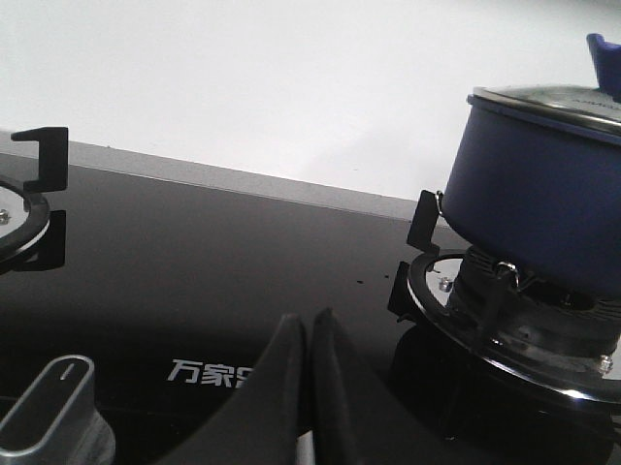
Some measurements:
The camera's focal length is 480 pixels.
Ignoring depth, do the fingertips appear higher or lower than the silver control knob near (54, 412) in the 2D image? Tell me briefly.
In the 2D image, the fingertips appear higher than the silver control knob near (54, 412).

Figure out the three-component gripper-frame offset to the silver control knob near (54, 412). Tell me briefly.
3.3 inches to the left, 1.7 inches down and 1.1 inches forward, relative to the hand.

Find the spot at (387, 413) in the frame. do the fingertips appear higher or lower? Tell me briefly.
In the frame, the fingertips appear higher than the spot at (387, 413).

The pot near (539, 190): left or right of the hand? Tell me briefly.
Right, as far as I can tell.

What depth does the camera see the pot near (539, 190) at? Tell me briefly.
About 10.5 inches.

